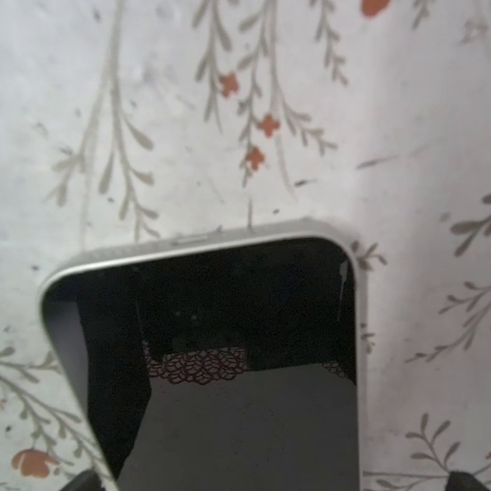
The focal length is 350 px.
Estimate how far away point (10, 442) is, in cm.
10.3
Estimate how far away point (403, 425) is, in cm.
11.3
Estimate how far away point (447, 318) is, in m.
0.10
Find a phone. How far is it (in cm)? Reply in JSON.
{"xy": [205, 338], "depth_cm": 8.9}
